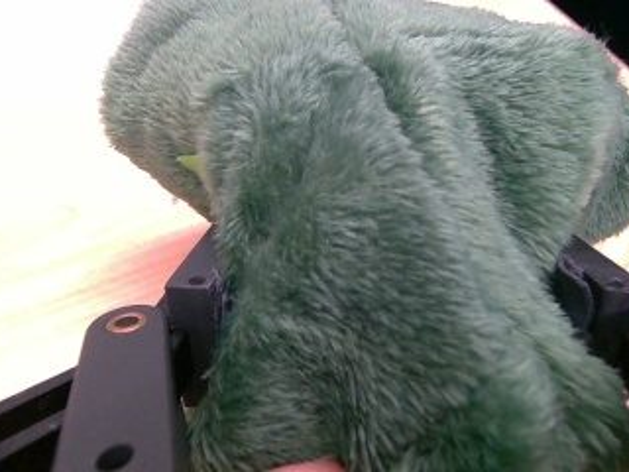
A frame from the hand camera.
Question: Pick the nearer of point [38, 22] and point [0, 351].
Answer: point [0, 351]

Question: Estimate the real-world distance between the green cloth @ [396, 256] and point [527, 199].
Answer: 29 mm

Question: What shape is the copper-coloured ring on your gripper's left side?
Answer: Round, seen as an oval.

Question: Camera-to-green cloth @ [396, 256] range?
Answer: 66 mm

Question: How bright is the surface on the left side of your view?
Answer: Very bright, nearly washed out.

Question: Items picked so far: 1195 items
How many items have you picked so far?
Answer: I have picked 1195 items so far.

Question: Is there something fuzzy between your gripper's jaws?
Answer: Yes, there is.

Question: How much farther from the viewer is point [626, 266] than point [107, 242]?
Answer: 36 mm

